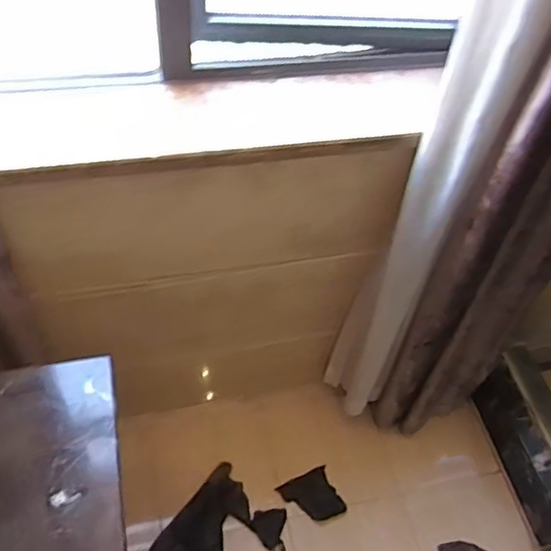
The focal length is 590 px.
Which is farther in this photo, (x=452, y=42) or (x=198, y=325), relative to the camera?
(x=198, y=325)

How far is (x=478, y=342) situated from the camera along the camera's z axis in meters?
1.214

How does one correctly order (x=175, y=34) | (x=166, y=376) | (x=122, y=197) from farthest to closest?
(x=166, y=376), (x=122, y=197), (x=175, y=34)

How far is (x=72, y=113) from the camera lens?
2.979ft

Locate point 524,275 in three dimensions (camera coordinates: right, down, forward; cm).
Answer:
(45.3, 0.1, 107.4)

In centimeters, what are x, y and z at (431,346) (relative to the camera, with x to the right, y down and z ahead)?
(32.0, 14.7, 121.1)

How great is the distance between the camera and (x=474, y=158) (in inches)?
33.41

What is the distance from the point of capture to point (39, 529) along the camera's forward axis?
70.9cm

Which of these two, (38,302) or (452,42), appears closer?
(452,42)

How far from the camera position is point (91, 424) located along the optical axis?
79.5 cm

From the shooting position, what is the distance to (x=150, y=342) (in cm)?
158.9

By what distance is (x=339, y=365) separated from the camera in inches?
54.04

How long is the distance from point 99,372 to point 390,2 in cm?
66.4

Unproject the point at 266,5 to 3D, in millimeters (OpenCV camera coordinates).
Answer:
(-14, -421, 922)

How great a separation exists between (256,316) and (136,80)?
0.774 m

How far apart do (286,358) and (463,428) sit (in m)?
0.481

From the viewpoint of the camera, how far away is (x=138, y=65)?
0.938 m

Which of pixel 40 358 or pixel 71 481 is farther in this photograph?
pixel 40 358

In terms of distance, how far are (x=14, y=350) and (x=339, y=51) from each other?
74.5 cm

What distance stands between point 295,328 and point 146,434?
0.465 metres

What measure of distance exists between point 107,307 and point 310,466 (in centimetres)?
65.5

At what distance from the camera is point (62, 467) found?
0.757m

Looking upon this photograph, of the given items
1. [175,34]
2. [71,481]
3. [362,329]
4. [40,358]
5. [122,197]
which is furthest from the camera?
[122,197]
